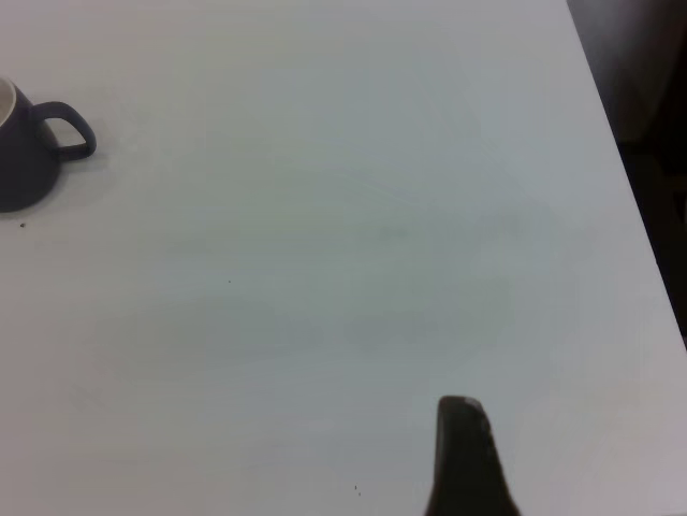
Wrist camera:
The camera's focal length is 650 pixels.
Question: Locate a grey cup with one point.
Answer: x=27, y=151

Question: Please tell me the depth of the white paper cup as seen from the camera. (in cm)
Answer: no white paper cup in this image

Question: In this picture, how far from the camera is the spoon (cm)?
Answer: not visible

